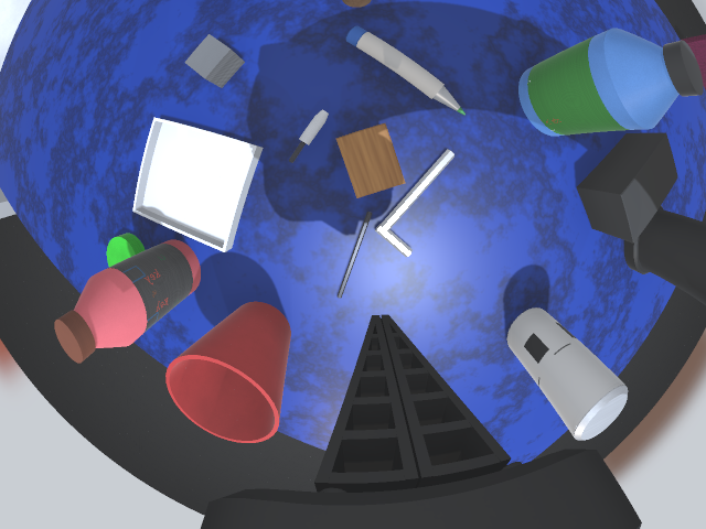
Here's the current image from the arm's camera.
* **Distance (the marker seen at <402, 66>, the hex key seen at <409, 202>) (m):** 0.10
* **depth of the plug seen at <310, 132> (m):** 0.18
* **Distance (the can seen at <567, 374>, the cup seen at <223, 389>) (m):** 0.27
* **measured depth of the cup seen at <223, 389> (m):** 0.20
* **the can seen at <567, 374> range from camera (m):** 0.15
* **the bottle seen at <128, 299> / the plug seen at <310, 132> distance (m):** 0.17
